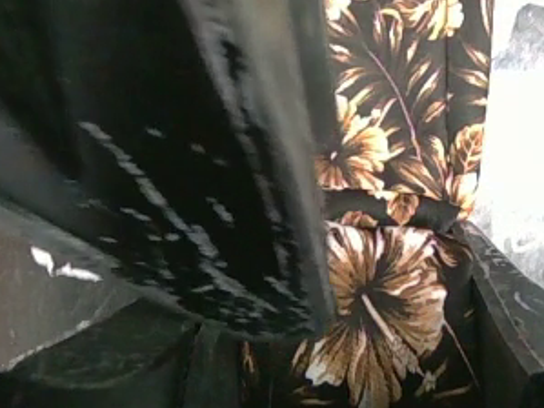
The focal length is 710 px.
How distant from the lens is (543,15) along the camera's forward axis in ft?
0.478

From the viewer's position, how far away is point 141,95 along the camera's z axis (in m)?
0.063

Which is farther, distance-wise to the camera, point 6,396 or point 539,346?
point 539,346

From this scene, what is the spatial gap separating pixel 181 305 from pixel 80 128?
29mm

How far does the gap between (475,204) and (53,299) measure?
0.094 metres

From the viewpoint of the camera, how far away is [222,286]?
8.4 cm

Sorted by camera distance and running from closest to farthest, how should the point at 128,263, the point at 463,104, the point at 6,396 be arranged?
1. the point at 6,396
2. the point at 128,263
3. the point at 463,104

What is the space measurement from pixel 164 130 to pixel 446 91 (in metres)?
0.090

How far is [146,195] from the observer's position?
0.073 meters

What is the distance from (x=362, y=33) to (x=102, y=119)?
0.285ft

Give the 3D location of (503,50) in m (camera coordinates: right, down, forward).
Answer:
(0.050, -0.033, 0.147)

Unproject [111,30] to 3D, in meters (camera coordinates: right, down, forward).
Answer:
(-0.013, -0.014, 0.059)

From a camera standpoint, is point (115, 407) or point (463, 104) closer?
point (115, 407)

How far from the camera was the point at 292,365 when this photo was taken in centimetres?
12.4

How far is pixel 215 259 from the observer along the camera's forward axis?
80 mm

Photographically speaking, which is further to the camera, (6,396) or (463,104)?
(463,104)

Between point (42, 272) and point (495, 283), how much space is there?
101 millimetres

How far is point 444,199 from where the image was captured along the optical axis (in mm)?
144

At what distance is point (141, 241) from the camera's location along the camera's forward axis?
7.8 cm

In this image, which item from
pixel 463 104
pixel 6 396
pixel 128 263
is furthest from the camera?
pixel 463 104

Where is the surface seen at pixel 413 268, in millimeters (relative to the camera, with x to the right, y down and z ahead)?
(25, 12, 126)

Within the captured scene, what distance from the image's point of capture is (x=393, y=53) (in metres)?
0.142

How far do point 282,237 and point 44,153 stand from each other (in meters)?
0.025
